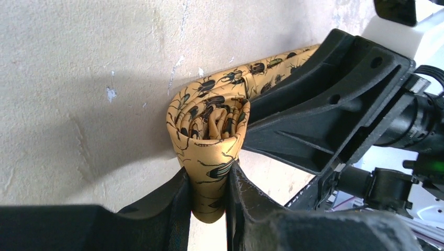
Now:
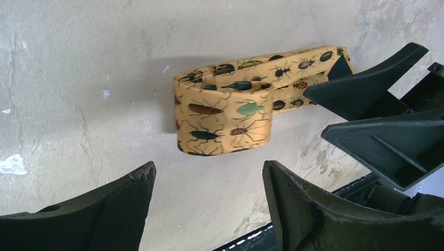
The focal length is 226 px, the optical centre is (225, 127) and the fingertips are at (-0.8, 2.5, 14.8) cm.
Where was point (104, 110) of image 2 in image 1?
[109, 117]
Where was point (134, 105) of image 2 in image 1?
[145, 107]
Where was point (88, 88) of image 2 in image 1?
[88, 87]
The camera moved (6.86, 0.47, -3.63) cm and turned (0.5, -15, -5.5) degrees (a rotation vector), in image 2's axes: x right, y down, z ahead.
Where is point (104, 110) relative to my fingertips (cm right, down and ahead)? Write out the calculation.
In image 1: (109, 117)
Lens distortion: small
Corrected for the turn = (109, 117) rotated by (-0.5, 15, 5.5) degrees = (177, 112)
Parallax in x = 177 − 104 = 73 px
Pixels from centre = 177 − 225 = -48 px
Depth = (focal length × move right − pixels from centre × move ahead) / parallax = (226 × 6.86 − (-48) × (-3.63)) / 73 = (1550.36 − 174.24) / 73 = 1376.12 / 73 = 18.9 cm
Right of the camera = (x − centre x) × depth / focal length = (104 − 225) × 18.9 / 226 = -10.1 cm
Down from the camera = (y − centre y) × depth / focal length = (110 − 127) × 18.9 / 226 = -1.4 cm
Offset = (right, down, depth) − fingertips = (-10.1, -1.4, 18.9) − (-0.8, 2.5, 14.8) = (-9.3, -3.9, 4.1) cm
Between the fingers? no
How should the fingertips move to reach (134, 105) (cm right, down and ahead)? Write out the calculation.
In image 1: (145, 107)
Lens distortion: small
Corrected for the turn = (145, 107) rotated by (-0.5, 15, 5.5) degrees = (209, 106)
Parallax in x = 209 − 134 = 75 px
Pixels from centre = 209 − 225 = -16 px
Depth = (focal length × move right − pixels from centre × move ahead) / parallax = (226 × 6.86 − (-16) × (-3.63)) / 75 = (1550.36 − 58.08) / 75 = 1492.28 / 75 = 19.9 cm
Right of the camera = (x − centre x) × depth / focal length = (134 − 225) × 19.9 / 226 = -8.0 cm
Down from the camera = (y − centre y) × depth / focal length = (105 − 127) × 19.9 / 226 = -1.9 cm
Offset = (right, down, depth) − fingertips = (-8.0, -1.9, 19.9) − (-0.8, 2.5, 14.8) = (-7.2, -4.4, 5.1) cm
Between the fingers? no
